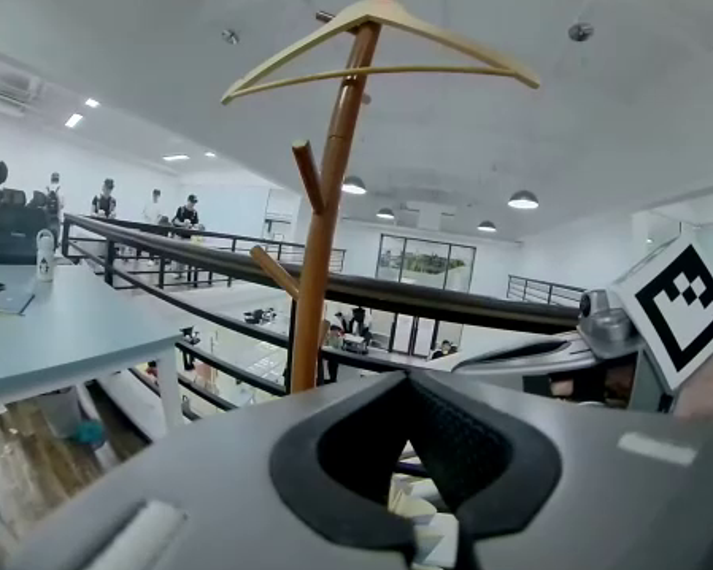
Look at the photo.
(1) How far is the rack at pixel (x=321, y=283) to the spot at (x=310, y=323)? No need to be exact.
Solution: 5 cm
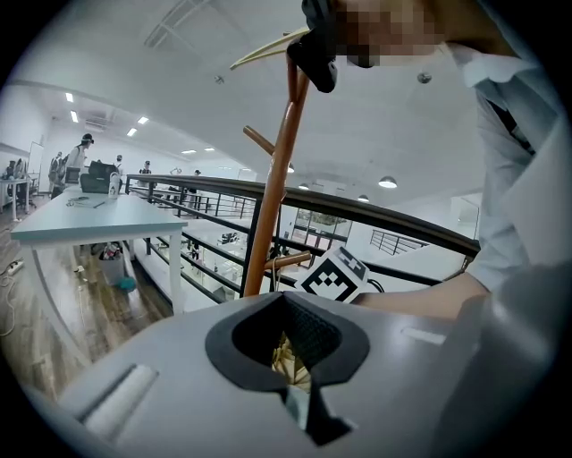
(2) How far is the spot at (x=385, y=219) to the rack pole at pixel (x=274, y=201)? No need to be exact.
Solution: 43 cm
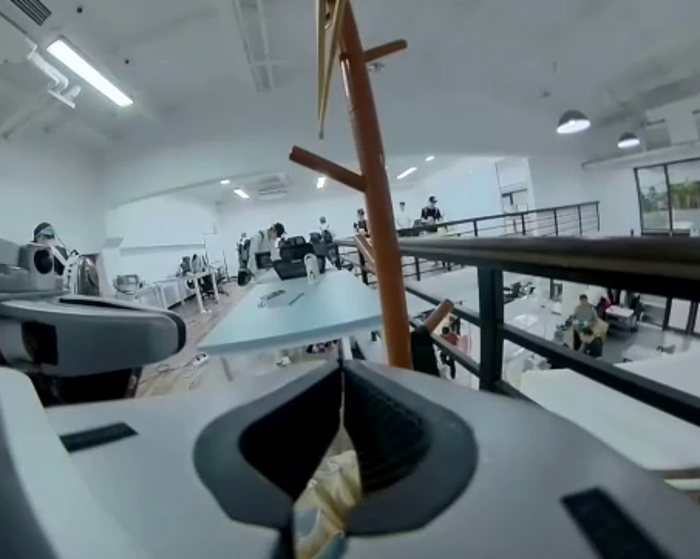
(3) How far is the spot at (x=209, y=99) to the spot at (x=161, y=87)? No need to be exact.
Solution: 68 cm
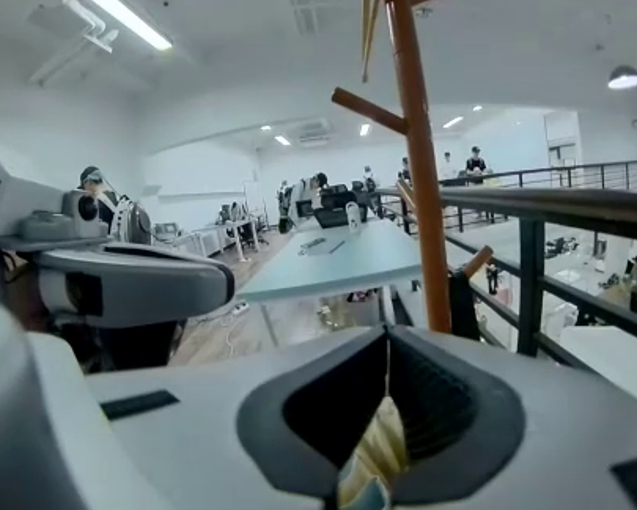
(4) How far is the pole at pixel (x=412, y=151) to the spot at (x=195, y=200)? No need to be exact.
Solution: 503 cm
